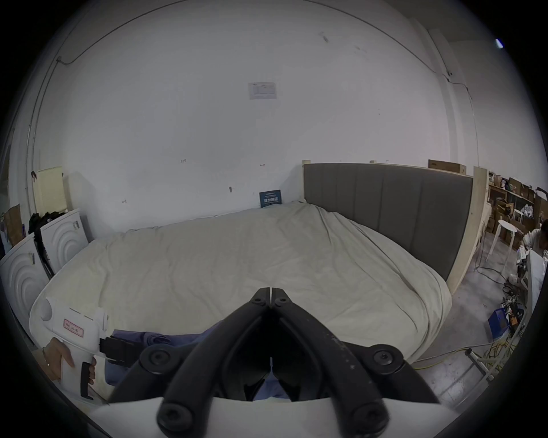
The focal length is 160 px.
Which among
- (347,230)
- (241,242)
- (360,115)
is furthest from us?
(360,115)

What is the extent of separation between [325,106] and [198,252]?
1499 mm

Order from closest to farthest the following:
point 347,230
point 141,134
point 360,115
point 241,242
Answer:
point 347,230 < point 241,242 < point 141,134 < point 360,115

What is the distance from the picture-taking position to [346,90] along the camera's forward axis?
45.61 inches

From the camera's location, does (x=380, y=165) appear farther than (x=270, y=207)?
No

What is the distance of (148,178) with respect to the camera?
100.8cm

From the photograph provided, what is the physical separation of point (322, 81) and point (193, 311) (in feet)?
5.920

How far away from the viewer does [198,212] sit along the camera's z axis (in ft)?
3.927

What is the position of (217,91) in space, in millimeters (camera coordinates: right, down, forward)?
(-437, -997, 950)

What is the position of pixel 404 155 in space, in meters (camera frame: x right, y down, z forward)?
(1.697, -0.833, 1.552)

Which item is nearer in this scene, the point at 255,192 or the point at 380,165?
the point at 380,165

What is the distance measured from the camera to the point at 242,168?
119.1cm

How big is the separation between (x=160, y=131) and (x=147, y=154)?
0.212 m

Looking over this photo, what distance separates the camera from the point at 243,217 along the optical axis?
3.431 ft

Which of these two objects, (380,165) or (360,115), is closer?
(380,165)

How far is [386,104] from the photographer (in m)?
1.286

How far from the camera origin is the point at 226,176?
1.176 m

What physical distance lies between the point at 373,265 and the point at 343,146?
1.264m

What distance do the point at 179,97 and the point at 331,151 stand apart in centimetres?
136.5

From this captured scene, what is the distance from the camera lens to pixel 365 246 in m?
0.529

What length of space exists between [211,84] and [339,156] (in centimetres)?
127.9

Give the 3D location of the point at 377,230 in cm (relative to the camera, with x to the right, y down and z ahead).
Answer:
(39.9, 4.4, 54.7)

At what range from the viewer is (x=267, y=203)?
4.325 ft
